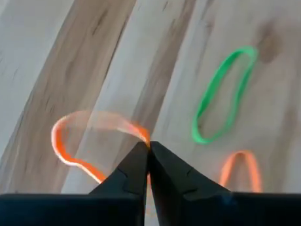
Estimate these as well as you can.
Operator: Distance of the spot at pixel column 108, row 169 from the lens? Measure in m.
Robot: Maybe 0.137 m.
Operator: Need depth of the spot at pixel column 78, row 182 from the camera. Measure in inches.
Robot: Estimated at 5.2 in.
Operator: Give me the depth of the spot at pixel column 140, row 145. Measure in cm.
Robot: Maybe 10.0 cm.
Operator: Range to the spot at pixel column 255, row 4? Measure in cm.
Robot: I'd say 17.9 cm.
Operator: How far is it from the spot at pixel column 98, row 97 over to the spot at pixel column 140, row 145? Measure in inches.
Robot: Close to 2.3 in.
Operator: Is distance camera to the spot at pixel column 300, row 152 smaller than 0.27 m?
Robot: yep
